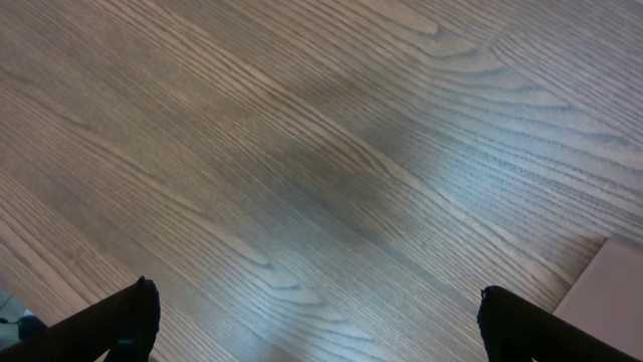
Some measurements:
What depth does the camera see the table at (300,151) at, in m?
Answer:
Depth: 0.332 meters.
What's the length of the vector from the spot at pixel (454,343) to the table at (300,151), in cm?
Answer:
Estimated: 24.3 centimeters.
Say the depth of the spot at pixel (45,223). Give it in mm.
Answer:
Maybe 411 millimeters.
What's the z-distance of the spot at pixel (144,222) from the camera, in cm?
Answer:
Somewhere near 38.0 centimeters.
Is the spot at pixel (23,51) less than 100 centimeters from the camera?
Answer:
yes
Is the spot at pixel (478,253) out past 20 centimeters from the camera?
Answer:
yes
